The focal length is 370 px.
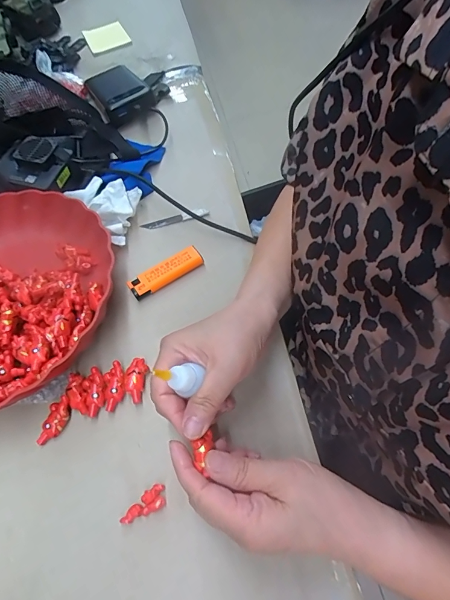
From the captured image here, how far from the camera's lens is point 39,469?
1.011ft

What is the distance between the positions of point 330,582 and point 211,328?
0.618ft

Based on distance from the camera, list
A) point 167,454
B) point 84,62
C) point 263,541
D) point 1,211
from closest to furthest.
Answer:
point 263,541, point 167,454, point 1,211, point 84,62

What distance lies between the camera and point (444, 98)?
157 millimetres

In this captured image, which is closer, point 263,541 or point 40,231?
point 263,541

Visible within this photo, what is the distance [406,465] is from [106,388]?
24.0cm

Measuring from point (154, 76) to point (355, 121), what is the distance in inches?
19.40

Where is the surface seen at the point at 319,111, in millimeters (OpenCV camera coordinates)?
(70, -139, 271)

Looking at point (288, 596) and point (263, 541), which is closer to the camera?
point (263, 541)

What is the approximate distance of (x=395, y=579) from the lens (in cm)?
22.1

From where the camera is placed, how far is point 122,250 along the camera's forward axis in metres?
0.42

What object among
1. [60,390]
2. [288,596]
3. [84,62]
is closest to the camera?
[288,596]

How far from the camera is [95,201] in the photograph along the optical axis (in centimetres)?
41.7

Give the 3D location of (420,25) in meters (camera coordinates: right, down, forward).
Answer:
(0.099, -0.138, 0.185)

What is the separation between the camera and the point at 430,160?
164mm

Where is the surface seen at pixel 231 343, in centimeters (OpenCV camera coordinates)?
(0.5, 3.2, 26.5)

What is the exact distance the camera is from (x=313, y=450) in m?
0.29

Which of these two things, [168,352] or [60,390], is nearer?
[168,352]

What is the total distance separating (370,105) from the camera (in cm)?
23.7

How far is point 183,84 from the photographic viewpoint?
1.977 ft

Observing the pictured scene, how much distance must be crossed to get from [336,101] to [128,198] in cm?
25.1

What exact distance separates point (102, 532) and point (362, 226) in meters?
0.29

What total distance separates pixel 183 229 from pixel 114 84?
1.226 feet
